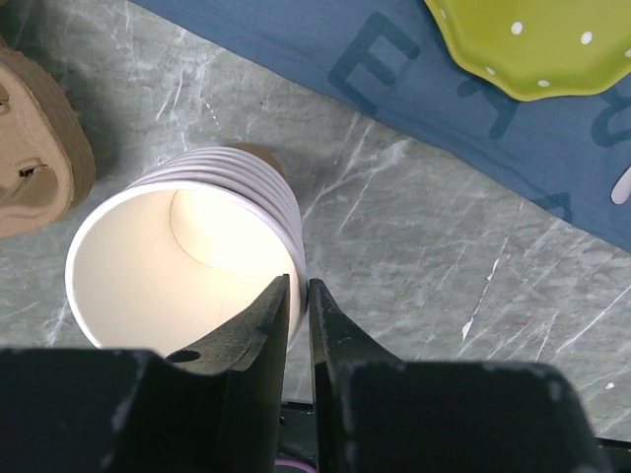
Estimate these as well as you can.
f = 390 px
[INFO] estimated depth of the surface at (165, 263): 19.7 centimetres
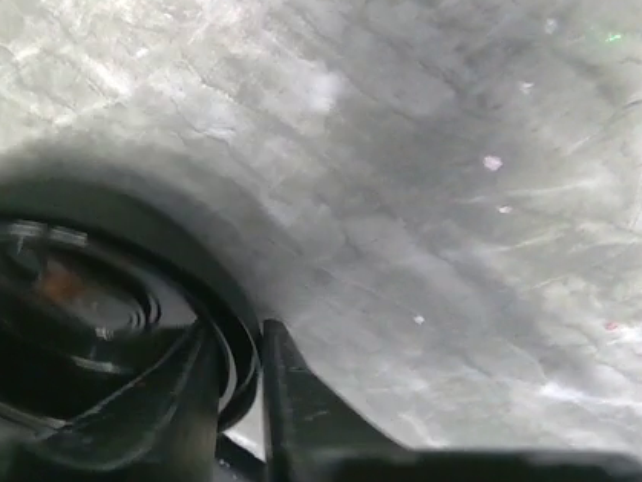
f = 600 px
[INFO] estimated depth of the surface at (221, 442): 18.9 centimetres
